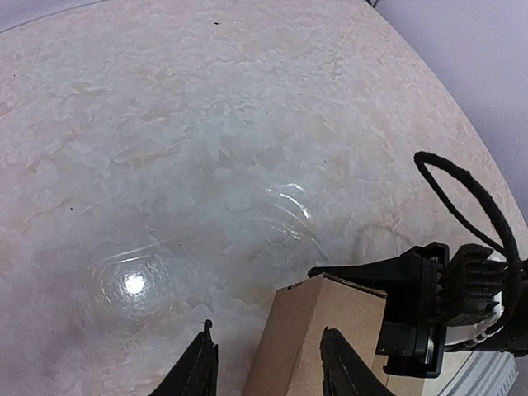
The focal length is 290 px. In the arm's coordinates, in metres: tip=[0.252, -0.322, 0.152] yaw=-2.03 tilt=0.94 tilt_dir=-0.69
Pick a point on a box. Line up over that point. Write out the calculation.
Box: at (286, 367)
Going straight down, the gripper lands at: (215, 334)
Gap right in the image ≈ 0.033 m
Gap up in the image ≈ -0.019 m
Image right, in the arm's axes = (cos(yaw), sin(yaw)) = (cos(-2.03), sin(-2.03)) = (-0.443, -0.896)
Image up, in the arm's axes = (-sin(yaw), cos(yaw)) = (0.896, -0.443)
Move = gap right * image right + gap up * image up = 0.033 * (-0.443, -0.896) + (-0.019) * (0.896, -0.443) = (-0.032, -0.021) m
Goal = tip + move = (0.252, -0.322) + (-0.032, -0.021) = (0.220, -0.343) m
Length of the move = sqrt((-0.032)^2 + (-0.021)^2) = 0.038 m
Already lined up (within 0.02 m)? 0.038 >= 0.02, so no
